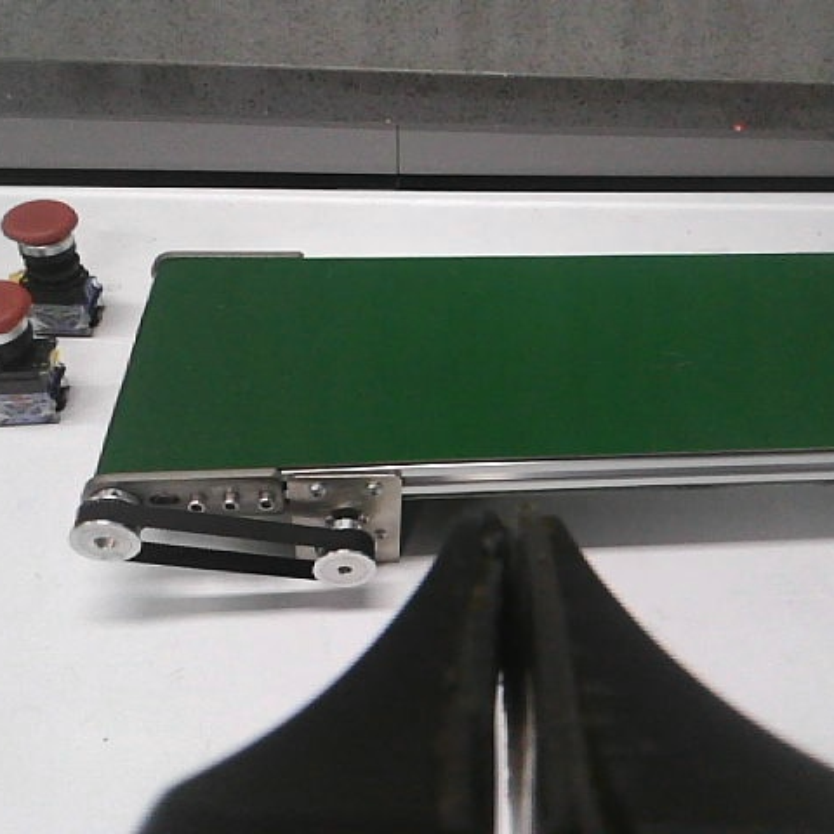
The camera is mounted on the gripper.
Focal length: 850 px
How far are the gripper fingertips from the green conveyor belt seen at (x=270, y=360), in inches? Format: JSON
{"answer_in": 12.9}
